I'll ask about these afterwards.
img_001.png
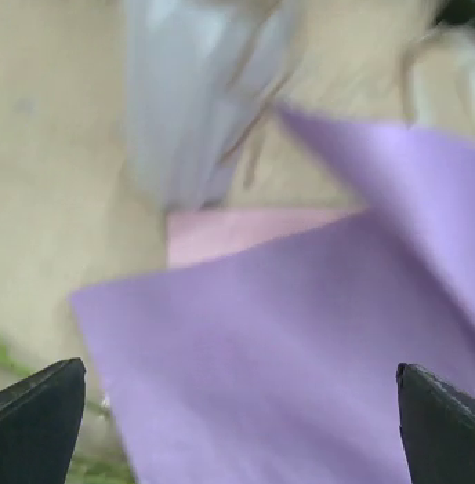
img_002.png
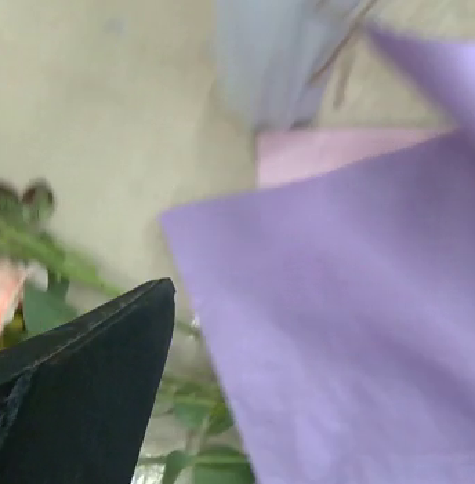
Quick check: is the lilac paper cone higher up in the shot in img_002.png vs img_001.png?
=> yes
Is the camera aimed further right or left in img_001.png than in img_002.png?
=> right
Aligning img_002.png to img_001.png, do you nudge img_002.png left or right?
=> left
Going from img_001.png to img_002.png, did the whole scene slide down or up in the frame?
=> up
